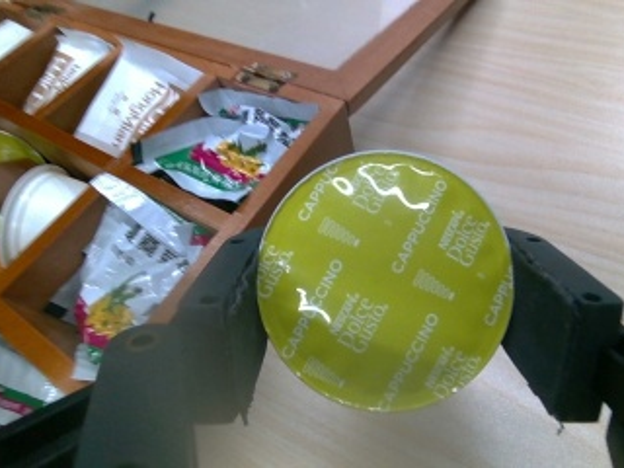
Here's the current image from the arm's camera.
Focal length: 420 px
If the arm reached for the image centre instead of the wooden compartment box at (4, 295), which way would it be off from the wooden compartment box at (4, 295), left or right?
A) left
B) right
B)
In a right-to-left scan of the image, is the wooden compartment box at (4, 295) met before or after the midpoint?
A) after
B) before
A)
